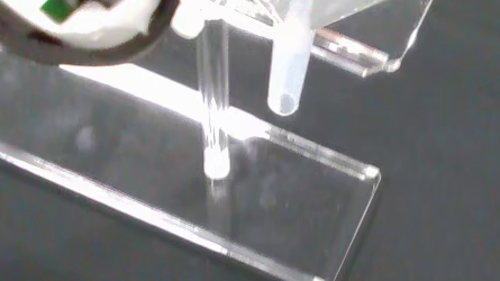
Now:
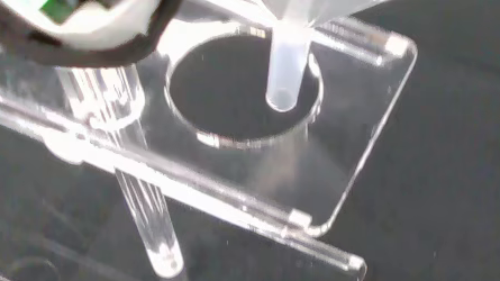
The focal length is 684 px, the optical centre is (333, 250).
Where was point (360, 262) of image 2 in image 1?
[375, 172]
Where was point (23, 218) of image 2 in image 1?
[87, 128]
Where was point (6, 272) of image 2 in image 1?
[76, 171]
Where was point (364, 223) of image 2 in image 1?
[378, 142]
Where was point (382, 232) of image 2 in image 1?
[393, 149]
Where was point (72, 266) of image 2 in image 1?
[132, 169]
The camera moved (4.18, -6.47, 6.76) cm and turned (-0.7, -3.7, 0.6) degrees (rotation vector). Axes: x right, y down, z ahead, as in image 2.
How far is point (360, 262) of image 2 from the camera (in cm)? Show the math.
Match in image 1: (375, 172)
Lens distortion: small
With the camera's turn undone = (375, 172) rotated by (0.7, 3.7, -0.6) degrees = (419, 162)
Parallax in y = 162 − 262 = -100 px
Pixels from centre = 162 − 250 = -88 px
Depth = (focal length × move down − pixels from centre × move ahead) / parallax = (684 × (-6.47) − (-88) × 6.76) / (-100) = (-4425.48 − (-594.88)) / (-100) = -3830.6 / (-100) = 38.3 cm
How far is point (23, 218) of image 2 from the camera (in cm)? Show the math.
Match in image 1: (87, 128)
Lens distortion: small
With the camera's turn undone = (87, 128) rotated by (0.7, 3.7, -0.6) degrees = (134, 124)
Parallax in x = 134 − 23 = 111 px
Pixels from centre = 134 − 333 = -199 px
Depth = (focal length × move right − pixels from centre × move ahead) / parallax = (684 × 4.18 − (-199) × 6.76) / 111 = (2859.12 − (-1345.24)) / 111 = 4204.36 / 111 = 37.9 cm
